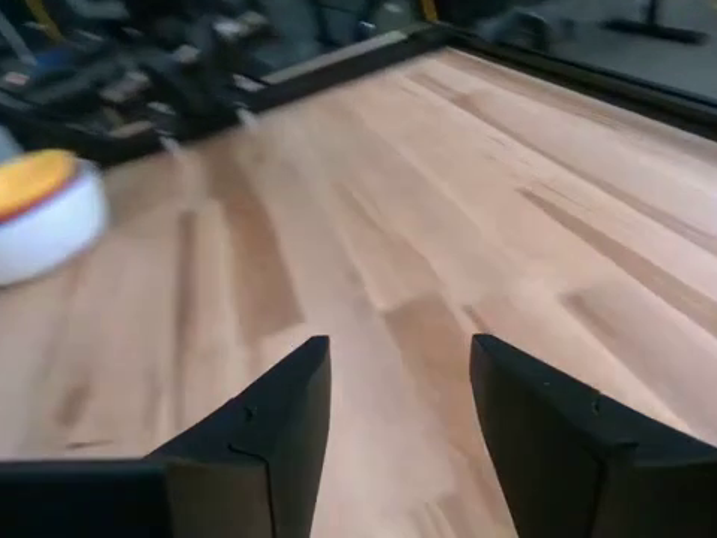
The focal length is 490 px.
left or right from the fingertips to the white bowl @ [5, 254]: left
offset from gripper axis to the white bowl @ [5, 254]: left by 32.6 cm, down by 7.9 cm
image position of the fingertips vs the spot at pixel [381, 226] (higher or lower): lower
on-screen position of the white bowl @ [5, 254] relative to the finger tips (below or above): above
